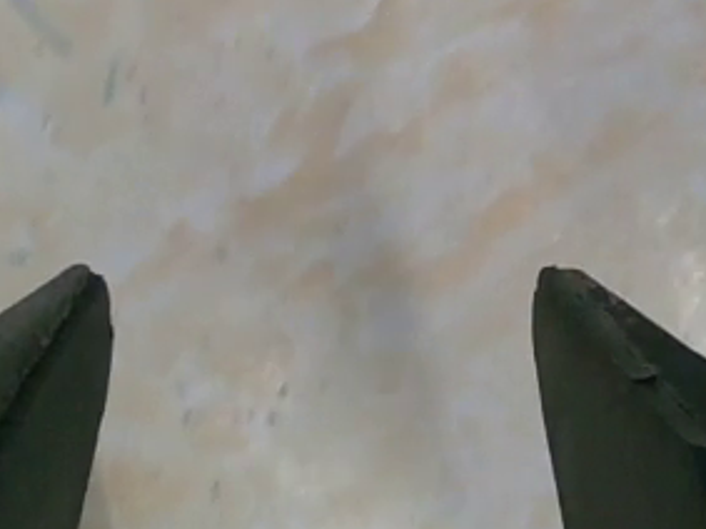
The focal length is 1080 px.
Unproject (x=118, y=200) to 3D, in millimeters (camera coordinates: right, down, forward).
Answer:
(-60, -17, 277)

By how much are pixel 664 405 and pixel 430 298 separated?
0.17m

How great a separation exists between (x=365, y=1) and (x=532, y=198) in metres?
0.07

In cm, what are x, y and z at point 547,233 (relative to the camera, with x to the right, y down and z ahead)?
(4.8, -0.8, 26.8)

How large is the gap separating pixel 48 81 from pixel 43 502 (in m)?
0.18

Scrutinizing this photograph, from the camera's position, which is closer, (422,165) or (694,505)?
(694,505)

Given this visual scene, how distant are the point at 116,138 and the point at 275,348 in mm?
68

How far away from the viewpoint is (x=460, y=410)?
27.0 cm

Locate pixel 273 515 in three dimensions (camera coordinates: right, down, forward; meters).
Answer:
(-0.020, 0.061, 0.274)

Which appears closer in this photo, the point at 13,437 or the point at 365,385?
the point at 13,437

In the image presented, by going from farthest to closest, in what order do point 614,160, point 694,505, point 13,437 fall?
1. point 614,160
2. point 13,437
3. point 694,505

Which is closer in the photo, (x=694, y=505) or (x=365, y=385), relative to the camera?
(x=694, y=505)

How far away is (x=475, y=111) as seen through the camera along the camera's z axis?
0.27 meters

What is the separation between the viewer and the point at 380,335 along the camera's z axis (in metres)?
0.27

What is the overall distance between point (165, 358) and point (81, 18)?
0.09 meters

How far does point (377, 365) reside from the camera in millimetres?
271

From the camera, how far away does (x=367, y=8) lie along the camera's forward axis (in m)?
0.27

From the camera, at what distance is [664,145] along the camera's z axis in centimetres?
26.5

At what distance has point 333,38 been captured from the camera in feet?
0.89

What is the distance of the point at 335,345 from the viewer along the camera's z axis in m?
0.27

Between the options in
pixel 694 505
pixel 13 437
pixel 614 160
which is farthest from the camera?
pixel 614 160

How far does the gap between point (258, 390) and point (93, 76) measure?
0.09m

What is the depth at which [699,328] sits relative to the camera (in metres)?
0.26
